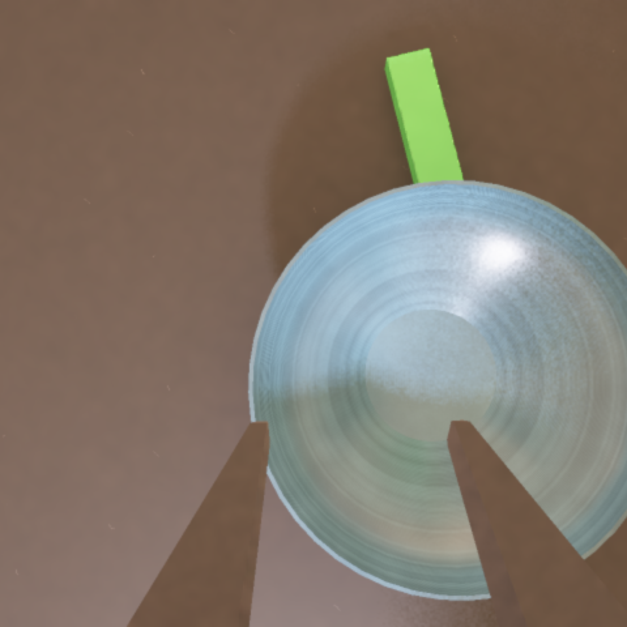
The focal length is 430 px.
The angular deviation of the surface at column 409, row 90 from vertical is 90°.
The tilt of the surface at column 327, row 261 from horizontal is 51°.
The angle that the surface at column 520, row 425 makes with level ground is 32°.
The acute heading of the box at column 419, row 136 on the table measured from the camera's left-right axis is 77°.
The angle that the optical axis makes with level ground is 86°.
